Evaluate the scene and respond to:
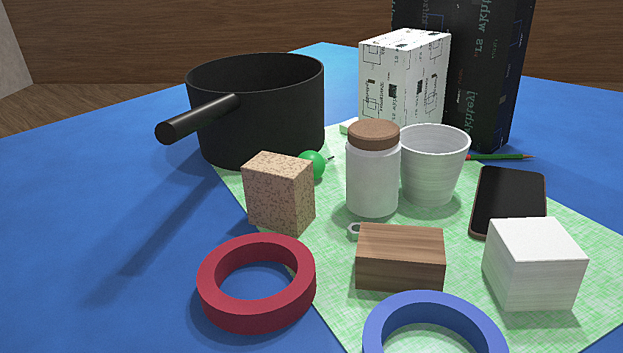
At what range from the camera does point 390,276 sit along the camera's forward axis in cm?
38.0

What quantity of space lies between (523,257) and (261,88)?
516 mm

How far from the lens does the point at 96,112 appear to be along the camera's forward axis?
836 millimetres

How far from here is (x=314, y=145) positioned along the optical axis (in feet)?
2.04

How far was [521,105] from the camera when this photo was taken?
2.498ft

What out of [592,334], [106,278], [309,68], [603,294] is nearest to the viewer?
[592,334]

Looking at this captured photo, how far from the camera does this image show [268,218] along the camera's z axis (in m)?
0.47

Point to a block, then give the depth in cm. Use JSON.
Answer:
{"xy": [400, 258], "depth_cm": 37.0}

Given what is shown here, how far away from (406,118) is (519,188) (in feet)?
0.52

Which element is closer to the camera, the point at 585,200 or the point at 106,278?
the point at 106,278

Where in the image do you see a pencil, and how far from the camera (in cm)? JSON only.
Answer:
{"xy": [497, 157], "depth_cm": 58.7}

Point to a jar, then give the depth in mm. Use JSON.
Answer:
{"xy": [372, 168], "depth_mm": 447}

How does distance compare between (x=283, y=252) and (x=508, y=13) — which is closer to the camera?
(x=283, y=252)

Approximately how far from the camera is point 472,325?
329mm

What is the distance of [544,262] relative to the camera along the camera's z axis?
13.19 inches

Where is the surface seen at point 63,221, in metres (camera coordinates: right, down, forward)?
(-0.299, 0.054, 0.517)

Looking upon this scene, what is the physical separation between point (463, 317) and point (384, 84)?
0.30 meters

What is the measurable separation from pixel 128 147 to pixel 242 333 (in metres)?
0.45

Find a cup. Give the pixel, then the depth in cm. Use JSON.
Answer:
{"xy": [430, 170], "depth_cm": 46.6}

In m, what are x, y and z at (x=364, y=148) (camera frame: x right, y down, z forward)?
(0.054, -0.028, 0.442)

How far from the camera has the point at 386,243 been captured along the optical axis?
389mm
